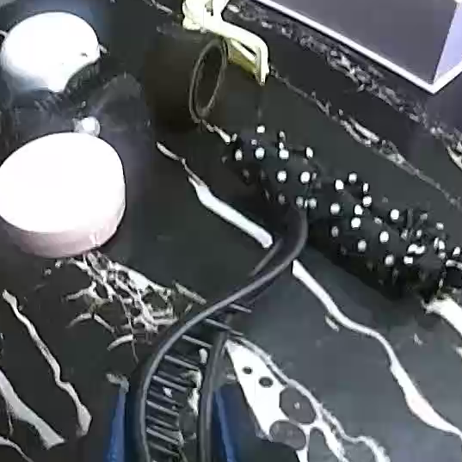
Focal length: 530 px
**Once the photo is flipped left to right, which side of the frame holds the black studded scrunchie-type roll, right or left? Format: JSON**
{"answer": "left"}

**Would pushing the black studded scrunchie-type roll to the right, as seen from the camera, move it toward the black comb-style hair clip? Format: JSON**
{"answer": "no"}

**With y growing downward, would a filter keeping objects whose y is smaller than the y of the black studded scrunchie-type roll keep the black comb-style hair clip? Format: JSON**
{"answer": "no"}

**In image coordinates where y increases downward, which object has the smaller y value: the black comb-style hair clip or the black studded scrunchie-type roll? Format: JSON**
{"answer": "the black studded scrunchie-type roll"}

